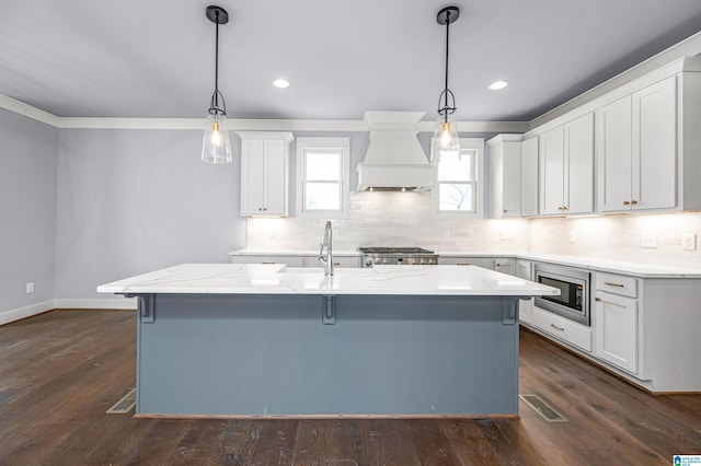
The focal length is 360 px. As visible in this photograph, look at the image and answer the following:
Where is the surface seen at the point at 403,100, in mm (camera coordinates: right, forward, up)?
(595, 3998, 1489)

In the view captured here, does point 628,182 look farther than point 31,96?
No

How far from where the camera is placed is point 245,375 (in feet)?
7.30

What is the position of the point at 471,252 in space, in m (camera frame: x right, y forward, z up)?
(1.63, 4.80, -0.26)

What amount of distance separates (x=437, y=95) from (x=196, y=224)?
352 centimetres

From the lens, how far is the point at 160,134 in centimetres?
491

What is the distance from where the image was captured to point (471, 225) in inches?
195

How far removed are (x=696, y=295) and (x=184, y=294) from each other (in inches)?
139

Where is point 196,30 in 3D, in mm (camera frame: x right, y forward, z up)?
(-1143, 2654, 1510)

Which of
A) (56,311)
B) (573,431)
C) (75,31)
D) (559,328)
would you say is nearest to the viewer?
(573,431)

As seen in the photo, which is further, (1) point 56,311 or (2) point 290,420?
(1) point 56,311

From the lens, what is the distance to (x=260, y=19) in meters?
2.50

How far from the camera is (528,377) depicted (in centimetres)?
286

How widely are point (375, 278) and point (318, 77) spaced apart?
87.8 inches

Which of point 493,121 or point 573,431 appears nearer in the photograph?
point 573,431

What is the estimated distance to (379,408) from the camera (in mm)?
2230

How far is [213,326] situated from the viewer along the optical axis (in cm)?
222

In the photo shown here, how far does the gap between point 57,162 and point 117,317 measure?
2.33 m

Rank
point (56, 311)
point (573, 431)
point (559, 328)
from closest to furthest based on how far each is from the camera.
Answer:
point (573, 431) → point (559, 328) → point (56, 311)

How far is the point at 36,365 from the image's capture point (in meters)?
3.02

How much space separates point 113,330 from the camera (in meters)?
3.99

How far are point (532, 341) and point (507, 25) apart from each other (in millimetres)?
2997

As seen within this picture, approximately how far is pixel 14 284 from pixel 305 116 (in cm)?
412
